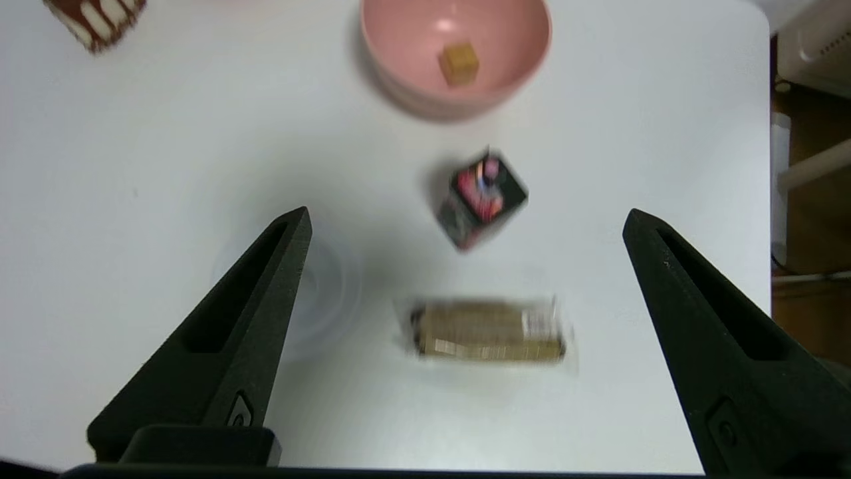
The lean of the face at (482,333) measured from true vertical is 80 degrees.
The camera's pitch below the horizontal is 72 degrees.
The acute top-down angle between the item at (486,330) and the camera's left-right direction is 0 degrees.
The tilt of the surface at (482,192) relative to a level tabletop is 1 degree.
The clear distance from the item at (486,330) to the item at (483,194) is 3.6 centimeters.
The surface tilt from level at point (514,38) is 69 degrees.
